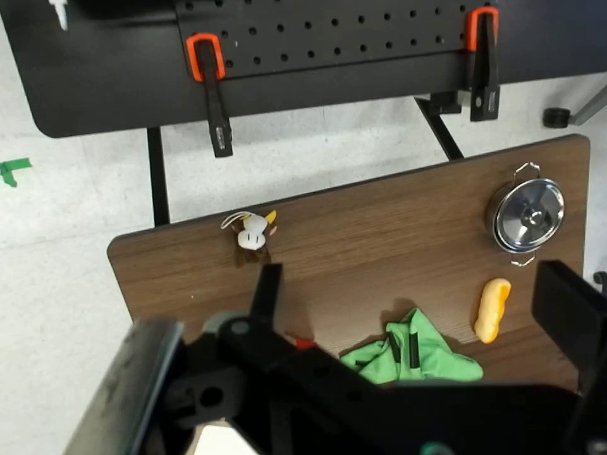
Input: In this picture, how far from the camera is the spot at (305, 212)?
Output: 0.568 m.
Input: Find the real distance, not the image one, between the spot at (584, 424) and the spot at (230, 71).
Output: 0.419 m.
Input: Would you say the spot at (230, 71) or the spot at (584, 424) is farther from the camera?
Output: The spot at (230, 71).
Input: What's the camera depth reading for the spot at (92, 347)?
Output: 1.382 m.
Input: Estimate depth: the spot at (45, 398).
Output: 1.416 m.
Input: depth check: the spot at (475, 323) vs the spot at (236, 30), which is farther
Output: The spot at (475, 323).
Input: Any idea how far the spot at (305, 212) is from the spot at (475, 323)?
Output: 0.303 m.
